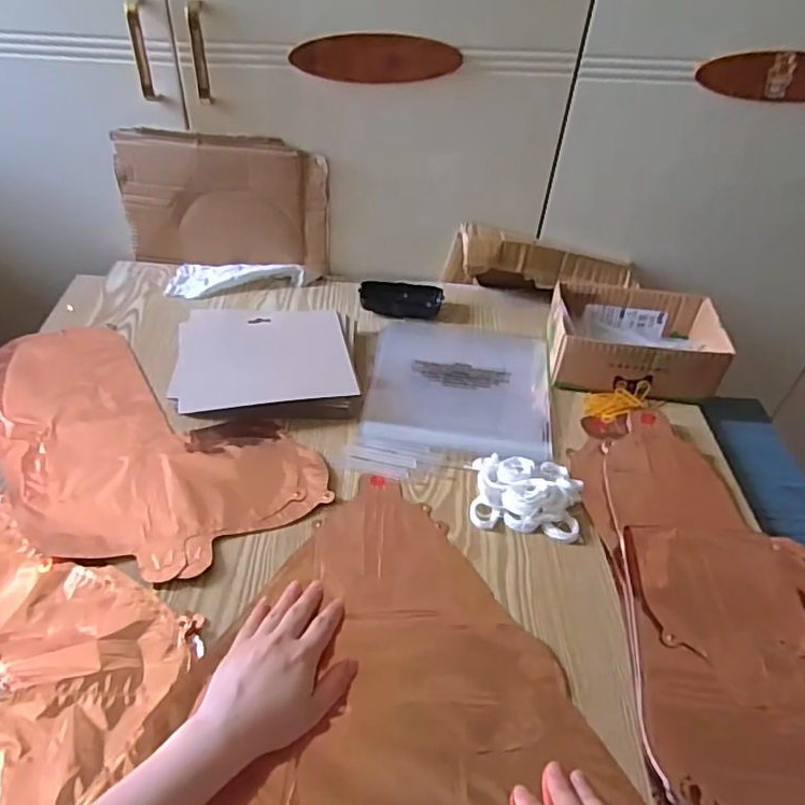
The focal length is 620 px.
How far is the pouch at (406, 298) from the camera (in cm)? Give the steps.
Edges: (359, 297), (443, 302)
Actual span: about 11.5 cm
Apparent span = sqrt((443 - 359)^2 + (302 - 297)^2) = 84 px
Depth = focal length * actual span / apparent span = 620 * 11.5 / 84 = 84.9 cm
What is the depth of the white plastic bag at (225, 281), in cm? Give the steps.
Edges: (167, 282), (305, 282)
Actual span: about 18.9 cm
Apparent span = 305 - 167 = 138 px
Depth = focal length * actual span / apparent span = 620 * 18.9 / 138 = 84.9 cm
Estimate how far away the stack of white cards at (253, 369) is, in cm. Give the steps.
Edges: (169, 385), (353, 368)
Actual span: about 21.4 cm
Apparent span = sqrt((353 - 169)^2 + (385 - 368)^2) = 185 px
Depth = focal length * actual span / apparent span = 620 * 21.4 / 185 = 71.7 cm
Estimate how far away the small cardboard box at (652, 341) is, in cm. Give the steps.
Edges: (547, 332), (734, 353)
Actual span: about 22.2 cm
Apparent span = sqrt((734 - 547)^2 + (353 - 332)^2) = 188 px
Depth = focal length * actual span / apparent span = 620 * 22.2 / 188 = 73.2 cm
